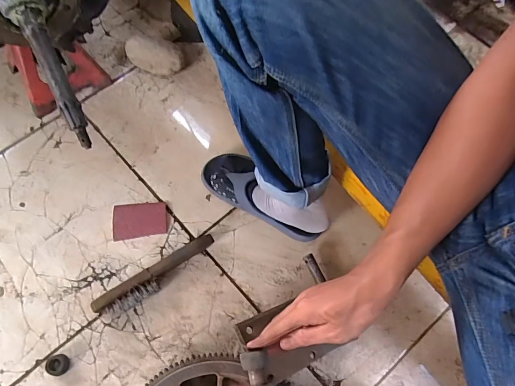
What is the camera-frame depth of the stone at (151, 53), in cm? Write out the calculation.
Edge pixels: (124, 50), (185, 61)
Physical size across the view ≈ 13.3 cm
Apparent size = √((185 - 124)² + (61 - 50)²) = 62 px
Focal length ≈ 350 px
Distance = focal length · physical size / apparent size = 350 · 13.3 / 62 = 75.1 cm
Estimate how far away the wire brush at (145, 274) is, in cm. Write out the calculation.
Edge pixels: (92, 309), (212, 237)
Physical size across the view ≈ 25.3 cm
Apparent size = √((212 - 92)² + (309 - 237)²) = 140 px
Distance = focal length · physical size / apparent size = 350 · 25.3 / 140 = 63.2 cm
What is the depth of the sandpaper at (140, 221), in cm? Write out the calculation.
Edge pixels: (112, 223), (169, 218)
Physical size across the view ≈ 11.2 cm
Apparent size = √((169 - 112)² + (223 - 218)²) = 57 px
Distance = focal length · physical size / apparent size = 350 · 11.2 / 57 = 68.8 cm
